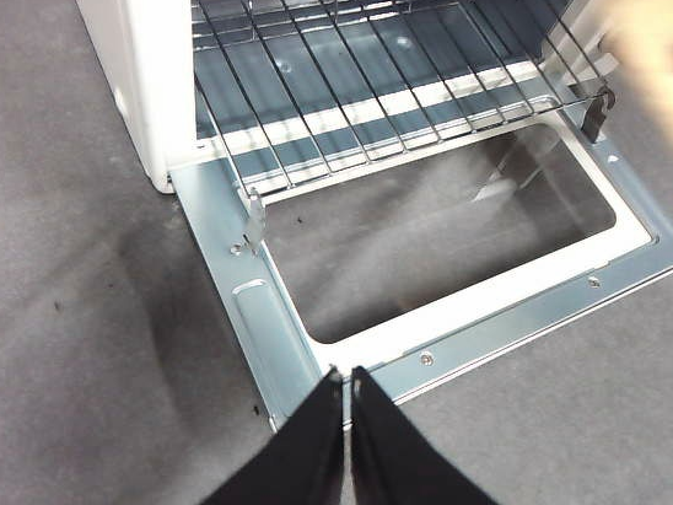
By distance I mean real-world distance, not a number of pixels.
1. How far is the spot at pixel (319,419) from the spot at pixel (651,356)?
0.340 meters
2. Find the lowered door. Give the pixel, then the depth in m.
(536,316), 0.308 meters
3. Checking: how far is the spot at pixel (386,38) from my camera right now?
0.417 meters
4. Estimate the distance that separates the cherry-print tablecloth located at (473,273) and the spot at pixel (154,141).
Cherry-print tablecloth not visible
